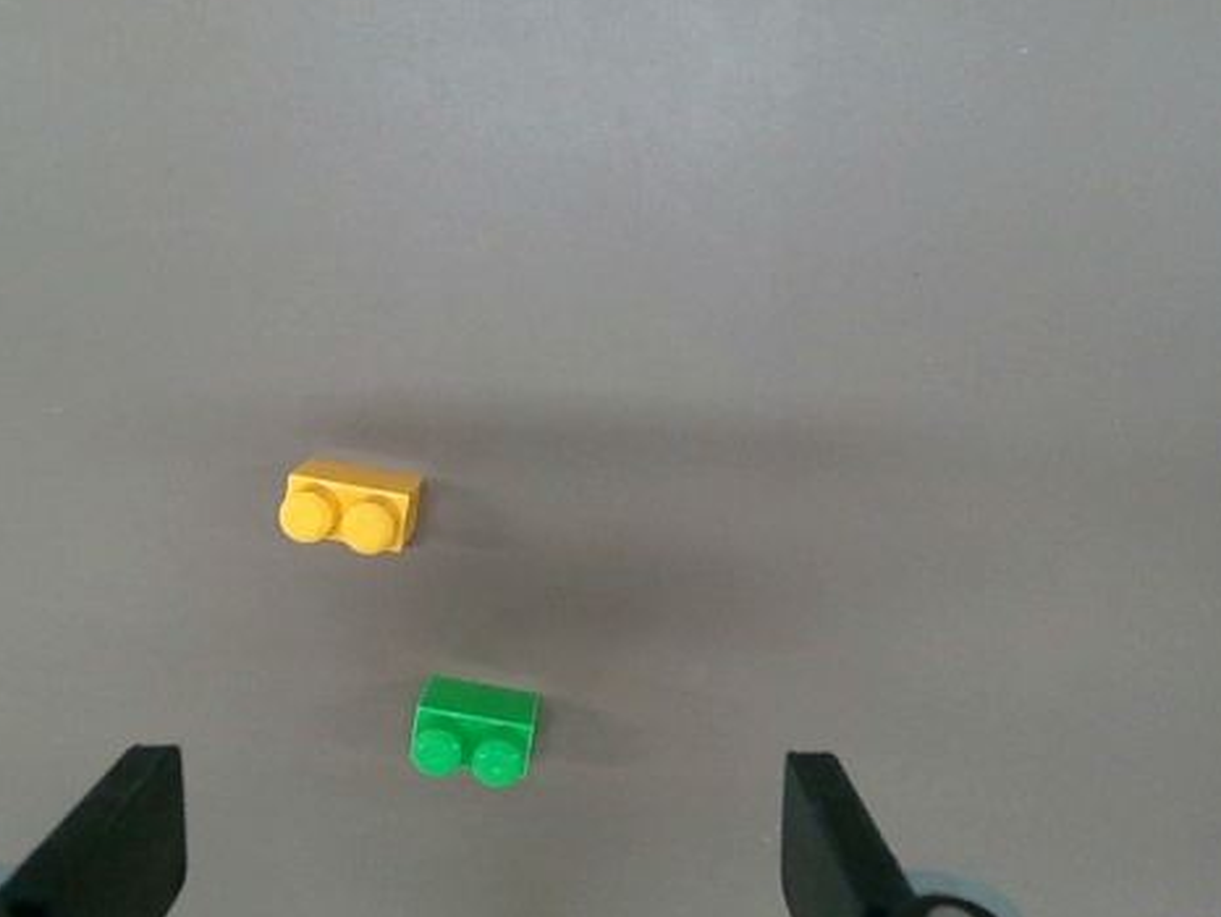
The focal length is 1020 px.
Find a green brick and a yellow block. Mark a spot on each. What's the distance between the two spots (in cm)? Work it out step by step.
Green brick: pixel (472, 724), depth ≈ 52.9 cm
Yellow block: pixel (362, 506), depth ≈ 50.1 cm
Difference in the image plane ≈ 12.8 cm
Depth difference = 52.9 − 50.1 = 2.8 cm
Straight-line distance = √(difference in the image plane² + depth difference²) = √(12.8² + 2.8²) = 13.1 cm
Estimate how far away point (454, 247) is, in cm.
52.5
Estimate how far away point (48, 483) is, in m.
0.56
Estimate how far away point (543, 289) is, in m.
0.53
